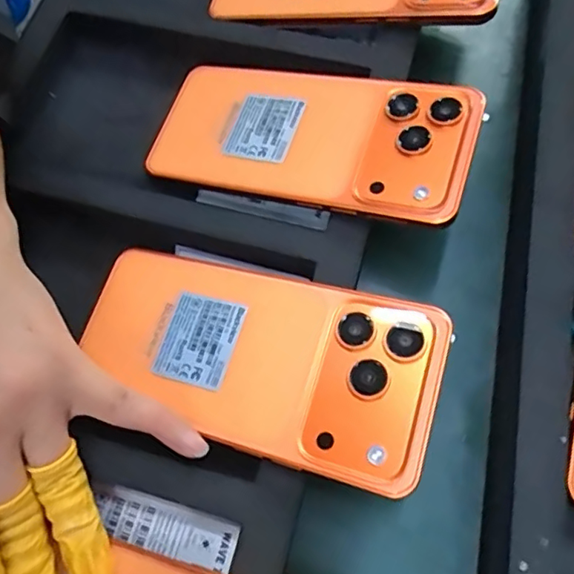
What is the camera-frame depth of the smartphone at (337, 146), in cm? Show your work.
Opposite edges: (167, 113), (472, 159)
True size across the line of sight ≈ 15.9 cm
Size in the image = √((472 − 167)² + (159 − 113)²) = 308 px
Focal length ≈ 540 px
Depth = focal length × true size ÷ size in the image = 540 × 15.9 ÷ 308 = 27.9 cm
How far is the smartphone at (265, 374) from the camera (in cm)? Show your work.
Opposite edges: (84, 329), (435, 409)
True size across the line of sight ≈ 15.7 cm
Size in the image = √((435 − 84)² + (409 − 329)²) = 360 px
Depth = focal length × true size ÷ size in the image = 540 × 15.7 ÷ 360 = 23.6 cm
